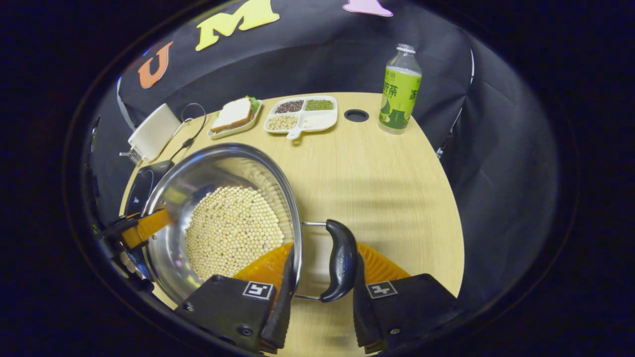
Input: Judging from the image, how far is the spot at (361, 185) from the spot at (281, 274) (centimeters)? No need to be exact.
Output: Somewhere around 18cm.
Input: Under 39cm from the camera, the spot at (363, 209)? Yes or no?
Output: Yes
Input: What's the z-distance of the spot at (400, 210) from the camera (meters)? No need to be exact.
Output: 0.20m, roughly.
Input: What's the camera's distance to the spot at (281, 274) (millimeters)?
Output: 86mm from the camera.
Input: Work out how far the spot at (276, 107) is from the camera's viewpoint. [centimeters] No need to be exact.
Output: It's 36cm away.
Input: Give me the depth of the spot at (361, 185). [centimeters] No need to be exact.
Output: I'd estimate 23cm.
